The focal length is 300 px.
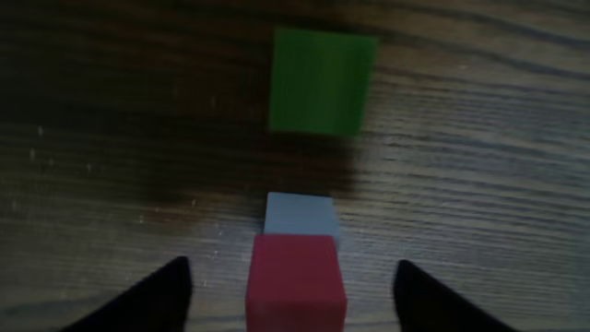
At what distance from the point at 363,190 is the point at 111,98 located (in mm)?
102

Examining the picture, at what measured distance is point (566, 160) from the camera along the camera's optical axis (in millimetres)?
118

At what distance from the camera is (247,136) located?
11.3 cm

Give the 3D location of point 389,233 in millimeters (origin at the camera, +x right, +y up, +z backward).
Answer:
(45, -30, -132)

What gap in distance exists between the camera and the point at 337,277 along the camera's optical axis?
0.263 ft

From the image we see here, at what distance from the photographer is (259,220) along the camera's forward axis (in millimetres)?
128

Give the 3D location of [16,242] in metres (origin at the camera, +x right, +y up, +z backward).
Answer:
(-0.121, -0.033, -0.132)

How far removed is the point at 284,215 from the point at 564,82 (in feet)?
0.363

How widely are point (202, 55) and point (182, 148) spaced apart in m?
0.035

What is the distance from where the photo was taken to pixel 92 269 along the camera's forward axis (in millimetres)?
138

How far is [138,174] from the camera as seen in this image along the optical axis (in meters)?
0.119

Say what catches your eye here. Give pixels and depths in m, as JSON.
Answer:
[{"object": "green cube", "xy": [322, 82], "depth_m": 0.078}, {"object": "red cube", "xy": [295, 282], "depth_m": 0.078}, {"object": "pale grey cube", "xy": [300, 214], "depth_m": 0.109}]

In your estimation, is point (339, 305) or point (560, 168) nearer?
point (339, 305)

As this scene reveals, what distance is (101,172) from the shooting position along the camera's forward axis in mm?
118

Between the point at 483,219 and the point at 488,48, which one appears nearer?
the point at 488,48

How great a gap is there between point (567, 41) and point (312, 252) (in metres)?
0.111

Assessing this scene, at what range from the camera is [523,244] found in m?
0.135

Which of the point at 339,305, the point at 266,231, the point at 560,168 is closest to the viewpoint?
the point at 339,305
